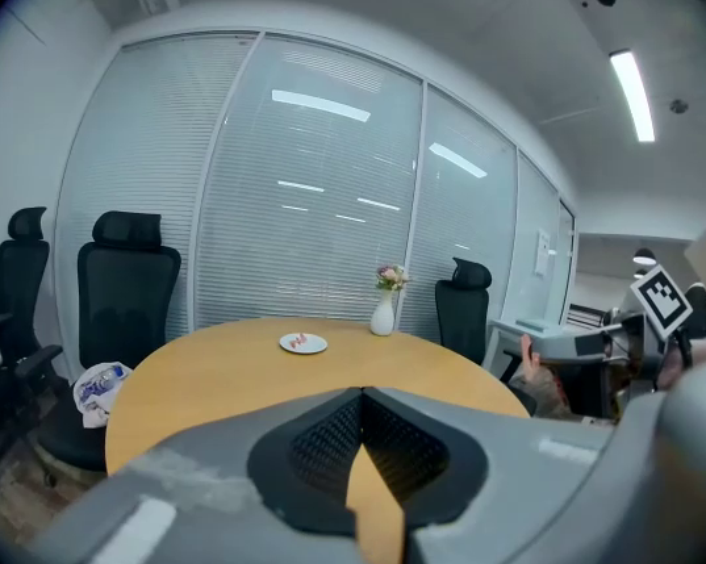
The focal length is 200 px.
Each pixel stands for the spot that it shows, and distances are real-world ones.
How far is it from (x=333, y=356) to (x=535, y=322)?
169.9cm

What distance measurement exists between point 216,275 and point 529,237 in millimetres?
2421

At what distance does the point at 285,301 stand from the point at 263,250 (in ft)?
0.877

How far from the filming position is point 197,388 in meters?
0.311

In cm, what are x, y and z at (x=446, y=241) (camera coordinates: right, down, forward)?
(58.1, -25.5, 115.6)

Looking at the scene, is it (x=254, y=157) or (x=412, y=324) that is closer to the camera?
(x=254, y=157)

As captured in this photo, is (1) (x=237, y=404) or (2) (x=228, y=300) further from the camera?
(2) (x=228, y=300)

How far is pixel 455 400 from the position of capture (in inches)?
16.01

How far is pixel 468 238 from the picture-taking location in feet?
3.994

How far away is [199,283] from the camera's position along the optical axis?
31.35 inches

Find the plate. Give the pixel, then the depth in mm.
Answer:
[303,345], 600 mm

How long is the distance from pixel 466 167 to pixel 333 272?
1.161 m

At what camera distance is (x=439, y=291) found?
3.194ft

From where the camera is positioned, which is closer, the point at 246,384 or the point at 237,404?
the point at 237,404

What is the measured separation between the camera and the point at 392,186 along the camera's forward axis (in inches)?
39.95

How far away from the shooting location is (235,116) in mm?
724

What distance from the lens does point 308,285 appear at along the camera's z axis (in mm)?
956

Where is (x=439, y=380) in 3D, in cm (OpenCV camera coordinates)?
(24.3, 27.6, 49.6)
